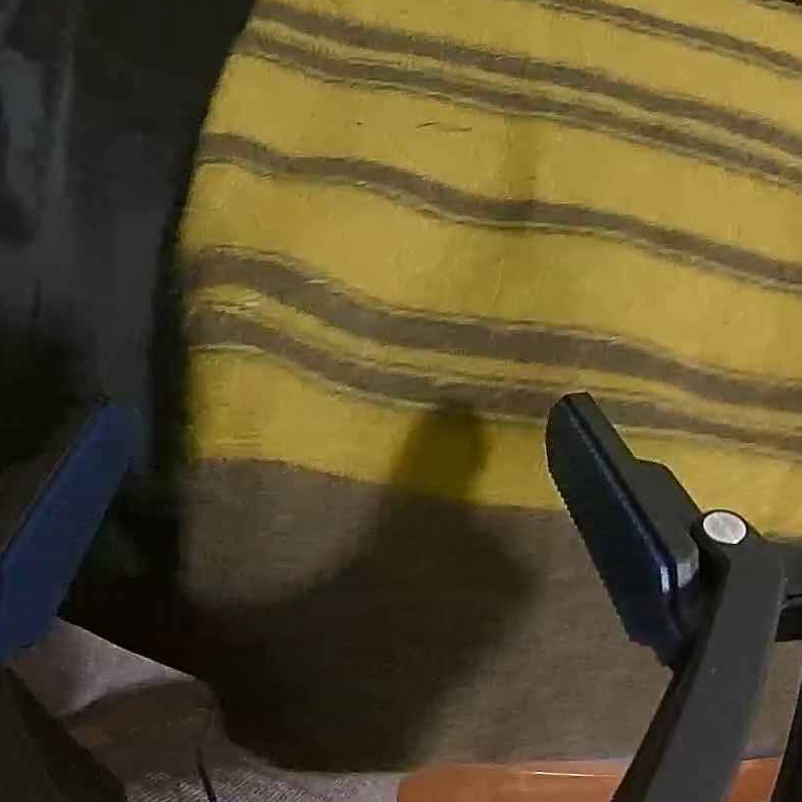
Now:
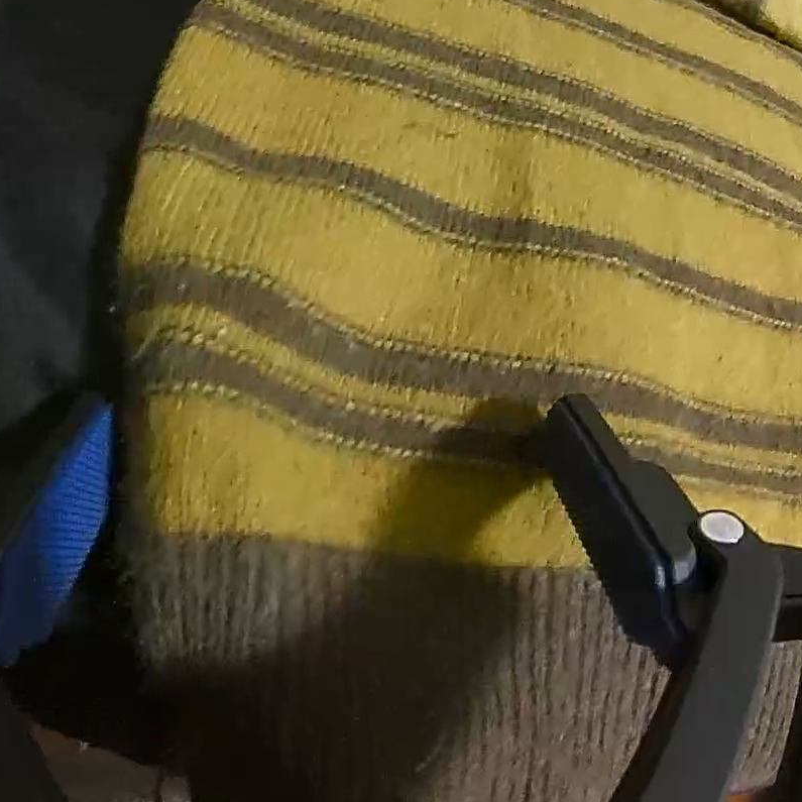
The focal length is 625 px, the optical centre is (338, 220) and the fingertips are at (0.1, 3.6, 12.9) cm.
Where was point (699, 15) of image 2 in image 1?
out of view
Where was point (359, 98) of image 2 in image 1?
[381, 103]
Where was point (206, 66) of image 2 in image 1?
[247, 88]
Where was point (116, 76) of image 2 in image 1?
[178, 101]
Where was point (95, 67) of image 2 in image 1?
[160, 95]
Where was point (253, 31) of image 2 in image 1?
[288, 53]
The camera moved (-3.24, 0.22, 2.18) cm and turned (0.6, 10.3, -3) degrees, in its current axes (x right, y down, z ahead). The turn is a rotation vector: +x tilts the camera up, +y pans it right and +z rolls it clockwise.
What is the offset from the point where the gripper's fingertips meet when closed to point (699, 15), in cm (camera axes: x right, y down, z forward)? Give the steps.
In image 1: out of view, so can't triangulate
Depth by eye ≈ 19.5 cm
Right of the camera ≈ 13.4 cm
Down from the camera ≈ -7.6 cm
Offset = (right, down, depth) - fingertips = (13.4, -7.6, 19.5) - (0.1, 3.6, 12.9) = (13.3, -11.2, 6.6) cm
Would closing now pinch that exact spot? no
